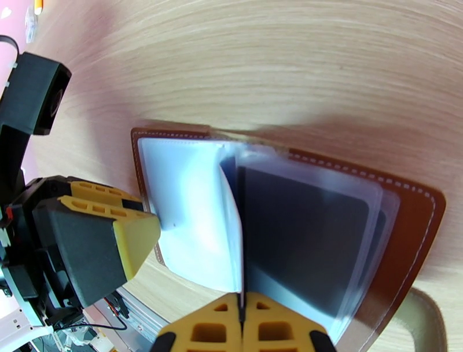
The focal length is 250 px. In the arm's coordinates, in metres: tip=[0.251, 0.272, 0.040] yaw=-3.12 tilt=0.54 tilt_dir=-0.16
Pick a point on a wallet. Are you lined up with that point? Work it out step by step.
Wallet: at (330, 236)
Spot straight below the gripper: (274, 262)
Offset right in the image ≈ 0.023 m
Offset up in the image ≈ 0.021 m
Image right, in the arm's axes = (cos(yaw), sin(yaw)) = (cos(-3.12), sin(-3.12)) = (-1.000, -0.022)
Image up, in the arm's axes = (-sin(yaw), cos(yaw)) = (0.022, -1.000)
Move = offset right * image right + offset up * image up = 0.023 * (-1.000, -0.022) + 0.021 * (0.022, -1.000) = (-0.023, -0.022) m
New position = tip + move = (0.251, 0.272) + (-0.023, -0.022) = (0.228, 0.250) m
Length of the move = sqrt((-0.023)^2 + (-0.022)^2) = 0.032 m
Lined up (within 0.02 m)? 0.032 >= 0.02, so no
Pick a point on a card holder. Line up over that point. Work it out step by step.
Card holder: at (410, 208)
Spot straight below the gripper: (274, 262)
Offset right in the image ≈ 0.055 m
Offset up in the image ≈ 0.041 m
Image right, in the arm's axes = (cos(yaw), sin(yaw)) = (cos(-3.12), sin(-3.12)) = (-1.000, -0.022)
Image up, in the arm's axes = (-sin(yaw), cos(yaw)) = (0.022, -1.000)
Move = offset right * image right + offset up * image up = 0.055 * (-1.000, -0.022) + 0.041 * (0.022, -1.000) = (-0.054, -0.042) m
New position = tip + move = (0.251, 0.272) + (-0.054, -0.042) = (0.197, 0.230) m
Length of the move = sqrt((-0.054)^2 + (-0.042)^2) = 0.068 m
Lined up before the move (within 0.02 m)? 0.068 >= 0.02, so no
